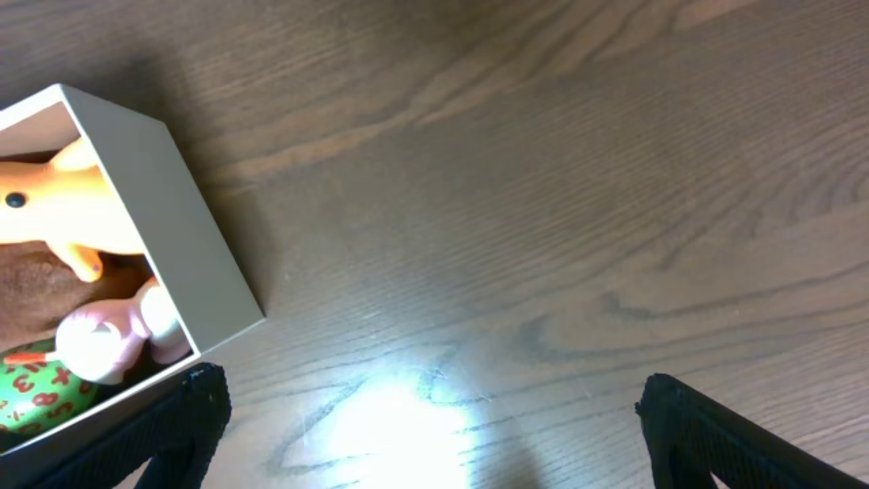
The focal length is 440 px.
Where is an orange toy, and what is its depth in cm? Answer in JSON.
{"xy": [61, 209], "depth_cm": 29.5}
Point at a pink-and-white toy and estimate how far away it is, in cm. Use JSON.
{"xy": [103, 332], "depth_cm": 29.1}
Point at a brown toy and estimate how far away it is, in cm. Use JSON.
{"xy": [44, 291], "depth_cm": 29.5}
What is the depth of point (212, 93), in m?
0.36
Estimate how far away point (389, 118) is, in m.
0.36
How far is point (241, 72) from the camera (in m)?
0.36
